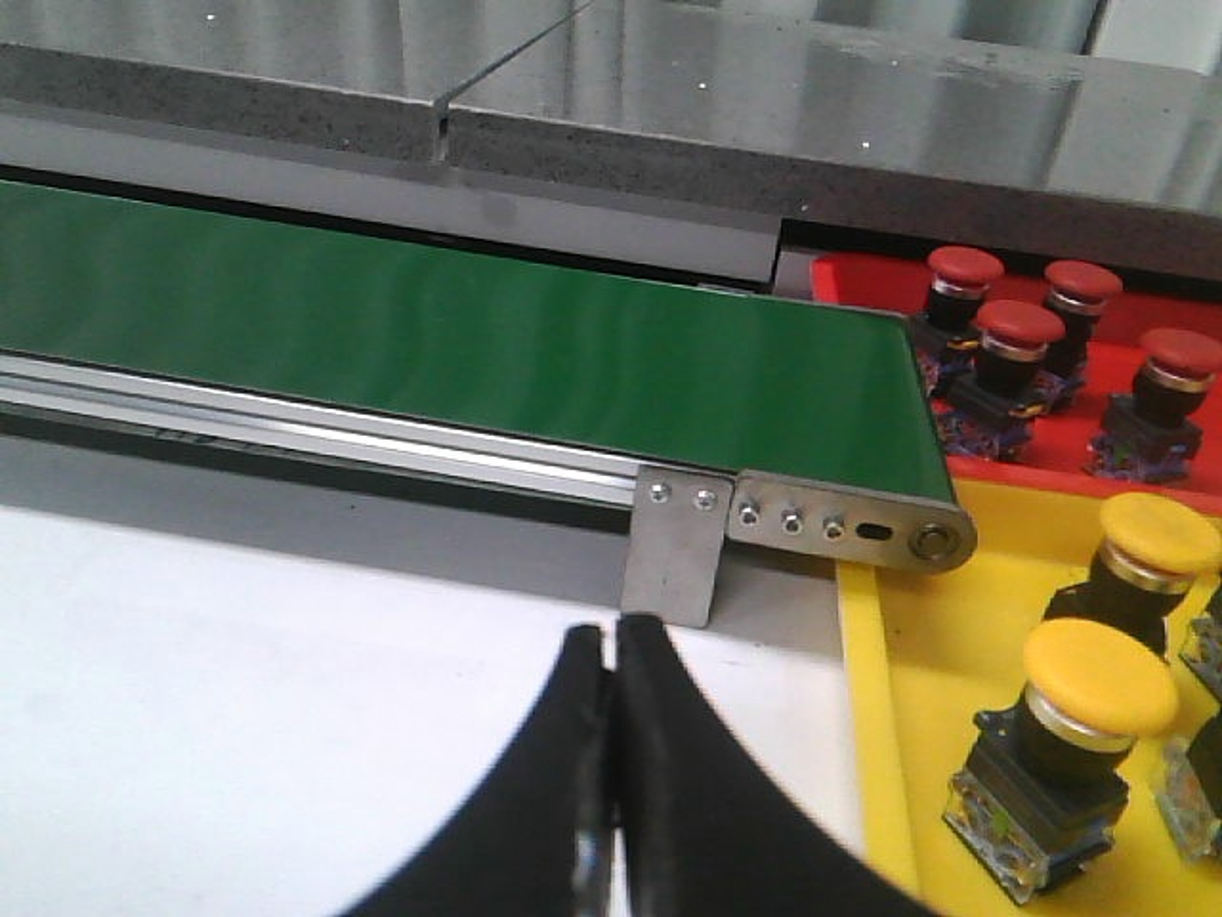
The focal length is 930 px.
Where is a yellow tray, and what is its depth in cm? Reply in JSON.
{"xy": [930, 640], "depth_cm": 35.3}
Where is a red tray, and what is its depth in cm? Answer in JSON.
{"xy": [875, 281], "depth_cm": 60.3}
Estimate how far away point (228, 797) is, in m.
0.28
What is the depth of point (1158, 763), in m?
0.31
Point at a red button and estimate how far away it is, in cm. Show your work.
Location: (965, 266)
Edge pixels: (928, 266), (1003, 266)
Span in pixels = 1003 - 928 = 75 px
Real span ≈ 3.7 cm
Depth = focal length × real span / span in pixels = 930 × 3.7 / 75 = 45.9 cm
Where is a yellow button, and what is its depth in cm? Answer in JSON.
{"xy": [1089, 667], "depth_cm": 24.1}
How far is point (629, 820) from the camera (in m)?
0.09
